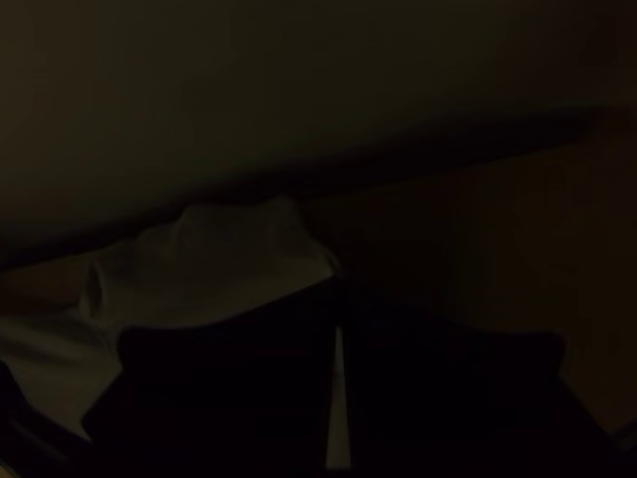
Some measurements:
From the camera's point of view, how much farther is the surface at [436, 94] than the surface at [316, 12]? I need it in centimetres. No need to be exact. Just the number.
6
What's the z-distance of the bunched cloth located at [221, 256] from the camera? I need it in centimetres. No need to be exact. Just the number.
18
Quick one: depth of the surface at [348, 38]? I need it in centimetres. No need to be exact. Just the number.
13
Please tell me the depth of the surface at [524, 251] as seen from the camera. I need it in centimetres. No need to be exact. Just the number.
17
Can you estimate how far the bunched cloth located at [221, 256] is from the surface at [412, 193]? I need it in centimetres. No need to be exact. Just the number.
12
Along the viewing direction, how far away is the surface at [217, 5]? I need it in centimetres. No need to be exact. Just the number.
10
